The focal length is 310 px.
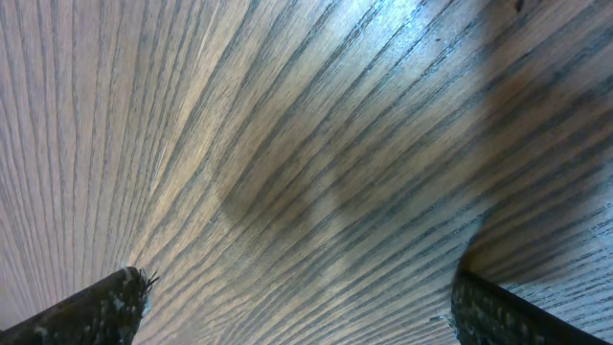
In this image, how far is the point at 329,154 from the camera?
0.096 m

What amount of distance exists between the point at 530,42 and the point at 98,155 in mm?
172

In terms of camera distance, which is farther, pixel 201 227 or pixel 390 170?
pixel 201 227

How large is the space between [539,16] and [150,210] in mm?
161

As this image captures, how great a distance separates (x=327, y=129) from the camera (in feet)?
0.303

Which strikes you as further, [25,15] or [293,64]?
[25,15]

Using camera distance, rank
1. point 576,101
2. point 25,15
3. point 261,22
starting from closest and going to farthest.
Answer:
point 576,101 < point 261,22 < point 25,15

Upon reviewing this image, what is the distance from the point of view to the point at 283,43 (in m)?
0.086

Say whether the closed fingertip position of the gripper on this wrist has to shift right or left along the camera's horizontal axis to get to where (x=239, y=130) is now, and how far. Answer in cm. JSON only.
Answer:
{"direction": "left", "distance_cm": 2.2}

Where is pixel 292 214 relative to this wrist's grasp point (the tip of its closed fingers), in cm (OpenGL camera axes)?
(-0.4, 1.9, -1.9)

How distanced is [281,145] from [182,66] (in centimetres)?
4.3

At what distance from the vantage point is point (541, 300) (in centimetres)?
8.8

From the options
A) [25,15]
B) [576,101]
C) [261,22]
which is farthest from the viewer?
[25,15]

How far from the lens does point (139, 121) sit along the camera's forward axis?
12.6 centimetres

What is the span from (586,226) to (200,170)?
12.1 centimetres

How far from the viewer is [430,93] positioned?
7.6 centimetres

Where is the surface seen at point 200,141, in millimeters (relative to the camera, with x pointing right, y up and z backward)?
(-39, 11, -116)

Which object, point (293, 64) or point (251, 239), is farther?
point (251, 239)

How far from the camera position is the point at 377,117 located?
0.084m

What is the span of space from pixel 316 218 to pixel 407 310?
0.156ft

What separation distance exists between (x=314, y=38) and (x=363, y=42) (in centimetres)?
1.3

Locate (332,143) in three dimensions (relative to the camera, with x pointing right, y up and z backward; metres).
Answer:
(0.009, 0.008, -0.093)

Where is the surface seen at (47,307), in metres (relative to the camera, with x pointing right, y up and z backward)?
(-0.268, -0.142, -0.321)

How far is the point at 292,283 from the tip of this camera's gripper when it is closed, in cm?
4.0

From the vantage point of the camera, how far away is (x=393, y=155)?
0.087 m

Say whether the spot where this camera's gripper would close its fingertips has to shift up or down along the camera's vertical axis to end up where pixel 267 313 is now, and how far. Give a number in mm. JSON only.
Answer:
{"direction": "down", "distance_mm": 35}

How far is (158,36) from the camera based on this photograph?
0.102 meters
